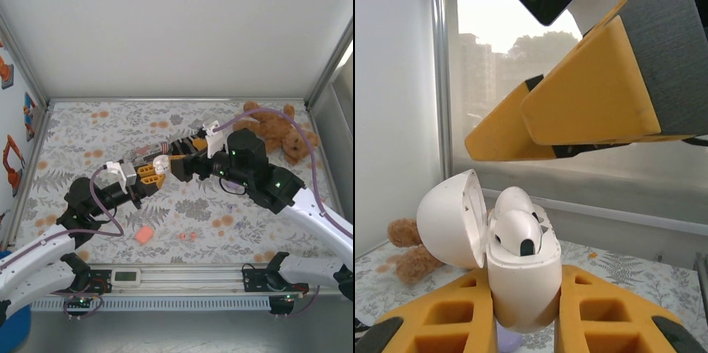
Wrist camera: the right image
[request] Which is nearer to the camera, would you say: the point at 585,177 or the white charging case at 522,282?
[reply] Looks like the white charging case at 522,282.
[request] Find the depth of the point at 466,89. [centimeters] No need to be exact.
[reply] The depth is 88 cm.
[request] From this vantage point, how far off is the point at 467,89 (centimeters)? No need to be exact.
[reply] Maybe 88 cm.
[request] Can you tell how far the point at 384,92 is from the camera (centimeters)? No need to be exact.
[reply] About 72 cm from the camera.
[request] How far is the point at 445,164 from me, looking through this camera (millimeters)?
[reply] It's 918 mm away.
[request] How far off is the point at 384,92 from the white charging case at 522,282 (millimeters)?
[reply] roughly 786 mm
